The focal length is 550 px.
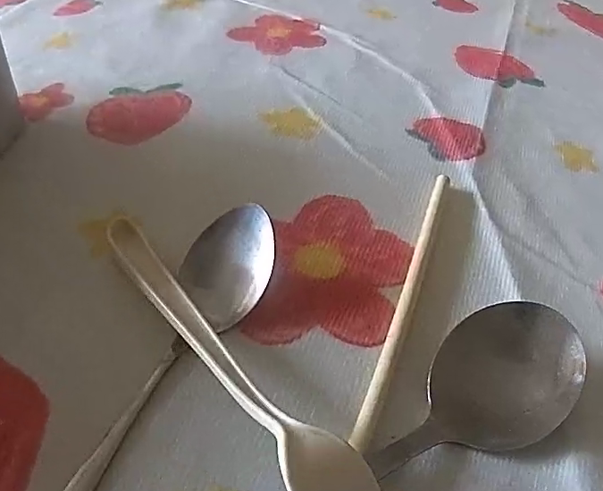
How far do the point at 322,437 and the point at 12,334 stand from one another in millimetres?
108

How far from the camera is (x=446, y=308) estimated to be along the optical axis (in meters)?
0.17

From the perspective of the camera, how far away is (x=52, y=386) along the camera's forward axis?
15.1 centimetres

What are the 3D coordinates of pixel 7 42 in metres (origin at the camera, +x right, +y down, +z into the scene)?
(-0.198, -0.151, 0.324)

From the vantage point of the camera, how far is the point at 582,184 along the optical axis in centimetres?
23.1

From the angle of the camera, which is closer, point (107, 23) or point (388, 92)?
point (388, 92)

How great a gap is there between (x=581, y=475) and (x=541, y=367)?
36 millimetres

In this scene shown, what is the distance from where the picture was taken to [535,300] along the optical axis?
0.593 ft

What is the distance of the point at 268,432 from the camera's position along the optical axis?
0.14m

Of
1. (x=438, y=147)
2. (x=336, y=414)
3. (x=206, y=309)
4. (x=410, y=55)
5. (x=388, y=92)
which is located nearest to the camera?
(x=336, y=414)

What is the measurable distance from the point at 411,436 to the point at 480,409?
0.02 metres

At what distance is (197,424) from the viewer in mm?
144

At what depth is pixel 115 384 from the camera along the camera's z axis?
15.2 centimetres

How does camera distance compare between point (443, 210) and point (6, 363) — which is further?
point (443, 210)

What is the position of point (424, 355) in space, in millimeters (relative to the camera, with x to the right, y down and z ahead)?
(37, 33, 162)

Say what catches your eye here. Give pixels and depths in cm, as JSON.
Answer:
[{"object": "pale chopstick", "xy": [393, 347], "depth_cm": 16.0}, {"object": "large metal spoon", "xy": [508, 368], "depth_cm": 14.3}, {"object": "cream fork", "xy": [236, 381], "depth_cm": 15.3}, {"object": "small metal spoon", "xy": [227, 270], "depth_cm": 17.0}]

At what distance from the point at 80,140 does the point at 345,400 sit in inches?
6.66

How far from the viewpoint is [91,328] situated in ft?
0.54
